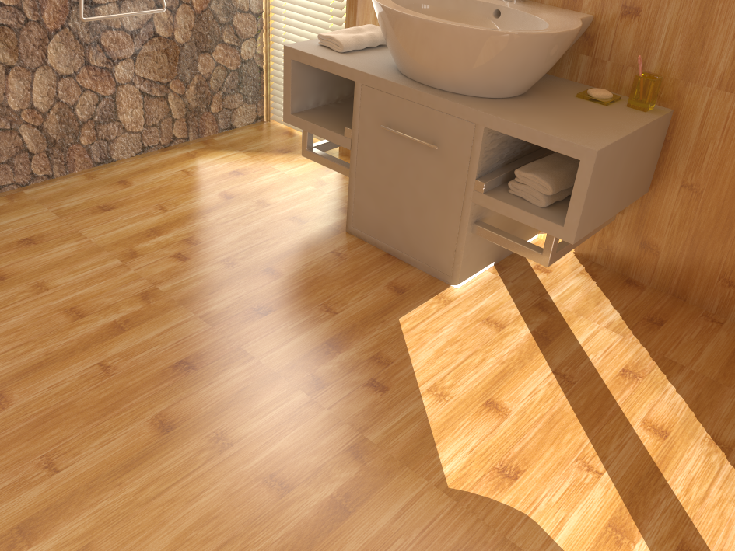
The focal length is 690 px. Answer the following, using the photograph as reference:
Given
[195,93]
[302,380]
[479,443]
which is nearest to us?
[479,443]

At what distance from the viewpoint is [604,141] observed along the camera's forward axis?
1.73 meters

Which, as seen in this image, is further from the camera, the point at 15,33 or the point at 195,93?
the point at 195,93

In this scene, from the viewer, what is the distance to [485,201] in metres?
1.95

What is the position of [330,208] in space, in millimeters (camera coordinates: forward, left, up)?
(2550, 135, 247)

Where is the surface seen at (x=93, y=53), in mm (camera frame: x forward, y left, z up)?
(2479, 981, 797)

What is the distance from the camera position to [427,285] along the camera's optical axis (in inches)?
84.9

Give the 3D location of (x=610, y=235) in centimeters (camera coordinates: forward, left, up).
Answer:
(228, -81, 13)

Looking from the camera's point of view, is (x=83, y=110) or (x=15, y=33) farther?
(x=83, y=110)

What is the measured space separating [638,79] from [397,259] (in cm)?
90

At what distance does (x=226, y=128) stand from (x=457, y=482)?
6.86 feet

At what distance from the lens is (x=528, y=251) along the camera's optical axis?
1.95 meters

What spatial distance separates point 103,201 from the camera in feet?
8.11

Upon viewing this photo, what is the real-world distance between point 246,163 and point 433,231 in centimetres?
105

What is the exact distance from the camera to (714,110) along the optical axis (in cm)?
192

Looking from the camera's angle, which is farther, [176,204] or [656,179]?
[176,204]

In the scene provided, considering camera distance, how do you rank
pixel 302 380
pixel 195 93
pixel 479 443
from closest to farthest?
1. pixel 479 443
2. pixel 302 380
3. pixel 195 93

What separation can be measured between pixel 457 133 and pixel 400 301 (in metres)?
0.52

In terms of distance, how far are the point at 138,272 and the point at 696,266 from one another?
1.71m

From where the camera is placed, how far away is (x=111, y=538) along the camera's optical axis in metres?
1.33

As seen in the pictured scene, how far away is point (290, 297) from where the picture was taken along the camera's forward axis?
2050mm

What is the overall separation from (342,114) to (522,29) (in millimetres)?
683

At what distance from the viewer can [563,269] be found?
7.54 feet
